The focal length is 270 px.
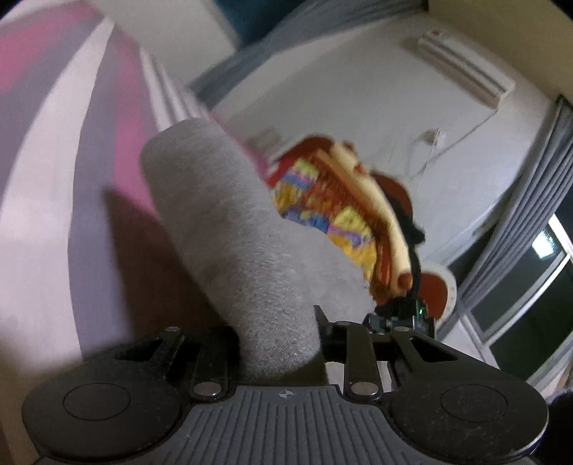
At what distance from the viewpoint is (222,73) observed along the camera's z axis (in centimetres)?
159.2

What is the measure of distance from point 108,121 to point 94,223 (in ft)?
0.619

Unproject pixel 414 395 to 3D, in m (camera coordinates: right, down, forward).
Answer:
(0.032, 0.037, 0.055)

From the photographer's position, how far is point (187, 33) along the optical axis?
48.61 inches

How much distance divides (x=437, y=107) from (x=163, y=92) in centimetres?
170.9

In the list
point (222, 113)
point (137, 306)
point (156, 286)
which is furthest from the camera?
point (222, 113)

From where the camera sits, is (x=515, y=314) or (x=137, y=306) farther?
(x=515, y=314)

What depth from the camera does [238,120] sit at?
206.6 centimetres

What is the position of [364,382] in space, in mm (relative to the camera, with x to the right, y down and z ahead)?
(20, 36, 65)

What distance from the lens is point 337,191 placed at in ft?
3.299

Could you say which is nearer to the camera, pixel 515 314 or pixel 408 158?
pixel 515 314

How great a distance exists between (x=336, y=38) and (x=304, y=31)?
1.340 feet

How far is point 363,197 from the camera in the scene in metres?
0.959

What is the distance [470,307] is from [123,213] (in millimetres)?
1525

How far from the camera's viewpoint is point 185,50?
1.344 metres

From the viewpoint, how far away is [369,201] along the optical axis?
3.110ft

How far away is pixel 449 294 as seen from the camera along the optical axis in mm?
1226
